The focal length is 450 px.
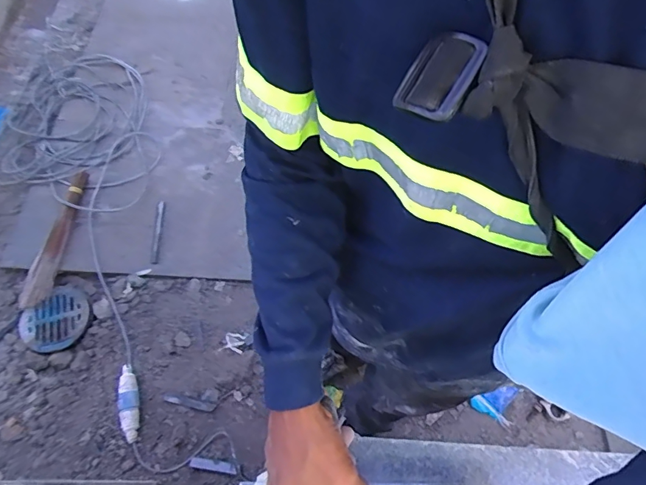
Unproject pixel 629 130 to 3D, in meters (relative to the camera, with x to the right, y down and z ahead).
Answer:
(0.110, -0.040, 0.163)

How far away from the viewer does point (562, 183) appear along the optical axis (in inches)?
8.18

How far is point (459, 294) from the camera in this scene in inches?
13.64

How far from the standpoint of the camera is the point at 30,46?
5.467 feet

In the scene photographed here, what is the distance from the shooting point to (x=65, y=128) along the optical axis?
1.471m

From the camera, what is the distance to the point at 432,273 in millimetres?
340

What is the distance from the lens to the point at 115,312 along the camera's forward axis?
1.281 m

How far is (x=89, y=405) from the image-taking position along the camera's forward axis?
118.0 cm

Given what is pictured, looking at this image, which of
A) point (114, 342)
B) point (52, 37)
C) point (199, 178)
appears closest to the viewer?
point (114, 342)

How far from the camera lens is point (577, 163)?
0.196 m

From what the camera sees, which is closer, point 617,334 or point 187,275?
point 617,334

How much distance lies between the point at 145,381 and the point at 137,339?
11.8 centimetres

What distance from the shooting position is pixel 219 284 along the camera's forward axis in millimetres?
1347

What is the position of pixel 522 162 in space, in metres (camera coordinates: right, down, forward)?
(0.094, -0.037, 0.214)

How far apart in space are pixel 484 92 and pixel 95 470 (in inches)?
50.06

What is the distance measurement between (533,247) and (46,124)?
165.4 centimetres

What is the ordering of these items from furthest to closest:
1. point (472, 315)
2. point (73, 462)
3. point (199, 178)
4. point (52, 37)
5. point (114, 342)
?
point (52, 37), point (199, 178), point (114, 342), point (73, 462), point (472, 315)

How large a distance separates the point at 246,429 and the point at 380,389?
0.573 meters

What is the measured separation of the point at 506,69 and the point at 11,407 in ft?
4.663

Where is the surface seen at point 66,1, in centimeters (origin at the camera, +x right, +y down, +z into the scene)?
(-98.7, -92.6, 173.6)

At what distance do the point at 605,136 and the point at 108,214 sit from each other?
1.433m

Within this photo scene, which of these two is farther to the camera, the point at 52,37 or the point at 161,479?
the point at 52,37

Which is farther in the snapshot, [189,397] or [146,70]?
[146,70]
